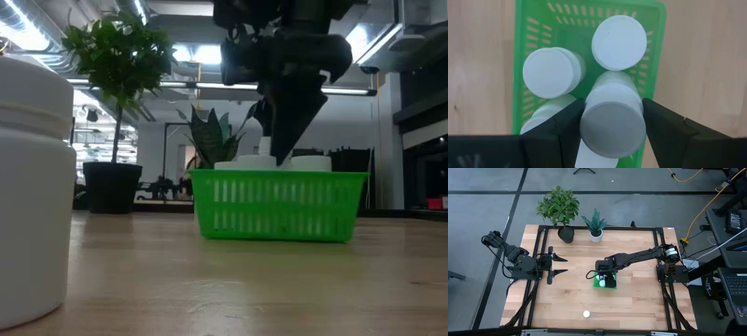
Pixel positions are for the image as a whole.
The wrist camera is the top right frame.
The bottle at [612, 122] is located 28 mm from the end effector's fingertips.
